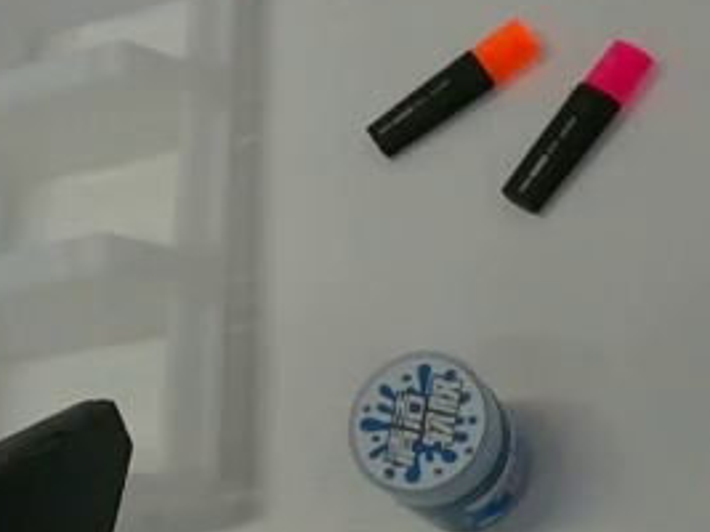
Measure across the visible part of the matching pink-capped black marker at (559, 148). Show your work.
Physical size ≈ 10.7 cm
Opposite edges: (515, 203), (640, 48)
Apparent size = √((640 - 515)² + (203 - 48)²) = 199 px
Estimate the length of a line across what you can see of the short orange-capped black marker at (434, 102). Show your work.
Physical size ≈ 10.4 cm
Opposite edges: (378, 142), (532, 34)
Apparent size = √((532 - 378)² + (142 - 34)²) = 188 px
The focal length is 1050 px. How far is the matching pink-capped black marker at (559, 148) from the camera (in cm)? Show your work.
Distance = focal length · physical size / apparent size = 1050 · 10.7 / 199 = 56.5 cm
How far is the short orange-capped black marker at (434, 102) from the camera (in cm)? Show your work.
Distance = focal length · physical size / apparent size = 1050 · 10.4 / 188 = 58.1 cm
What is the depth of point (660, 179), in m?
0.532
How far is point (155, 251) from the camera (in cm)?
53.1
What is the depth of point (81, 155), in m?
0.630
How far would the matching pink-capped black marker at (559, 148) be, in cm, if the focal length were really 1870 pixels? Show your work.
Distance = focal length · physical size / apparent size = 1870 · 10.7 / 199 = 100.5 cm
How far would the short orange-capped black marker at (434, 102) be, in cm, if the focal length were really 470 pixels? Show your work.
Distance = focal length · physical size / apparent size = 470 · 10.4 / 188 = 26.0 cm
